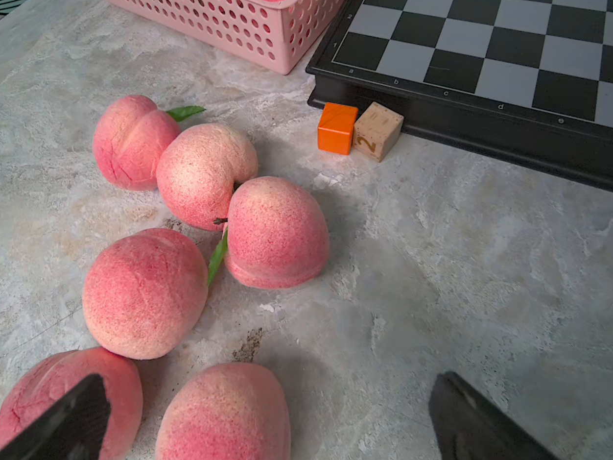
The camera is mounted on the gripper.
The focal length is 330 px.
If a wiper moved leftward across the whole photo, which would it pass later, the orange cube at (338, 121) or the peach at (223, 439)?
The peach
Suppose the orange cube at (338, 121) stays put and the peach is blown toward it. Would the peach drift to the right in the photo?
Yes
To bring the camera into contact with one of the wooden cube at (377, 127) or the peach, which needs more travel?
The wooden cube
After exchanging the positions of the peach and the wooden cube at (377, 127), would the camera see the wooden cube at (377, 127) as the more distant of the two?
No
